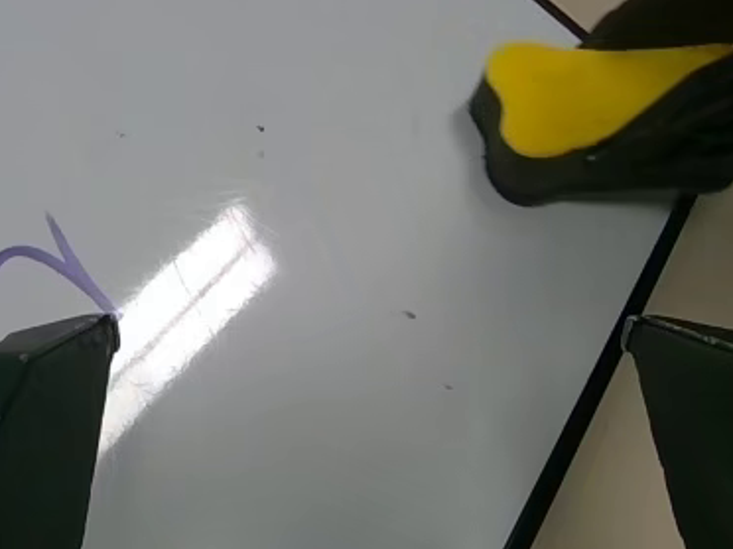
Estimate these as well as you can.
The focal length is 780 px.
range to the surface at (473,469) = 6 in
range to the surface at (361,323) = 7 in
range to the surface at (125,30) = 7 in
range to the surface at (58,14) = 7 in
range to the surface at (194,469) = 5 in
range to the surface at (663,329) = 4 in
